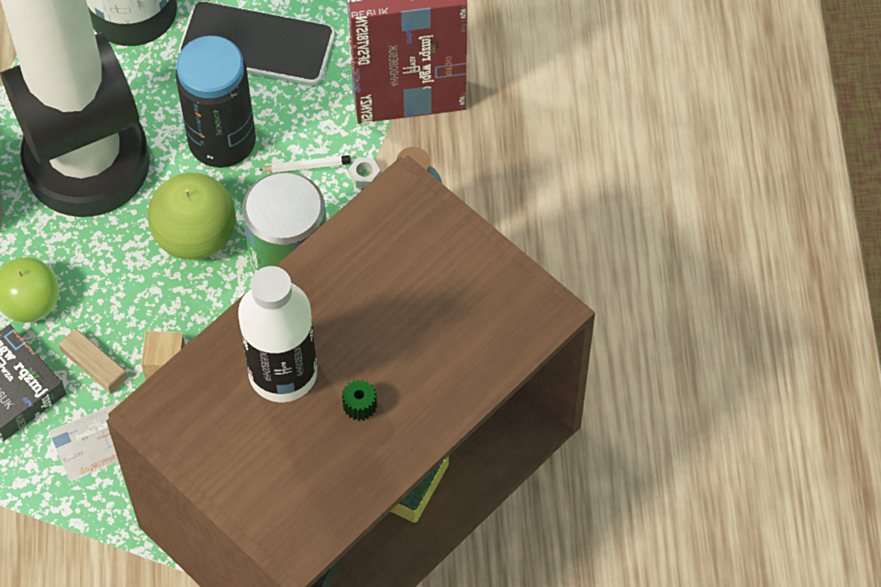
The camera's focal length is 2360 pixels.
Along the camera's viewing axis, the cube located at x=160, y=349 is 7.0 ft out.
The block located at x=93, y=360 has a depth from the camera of 7.0 ft.
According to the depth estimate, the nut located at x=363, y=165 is 7.4 ft from the camera.
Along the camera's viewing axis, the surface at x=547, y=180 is 7.4 ft out.
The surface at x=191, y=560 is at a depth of 6.6 ft.
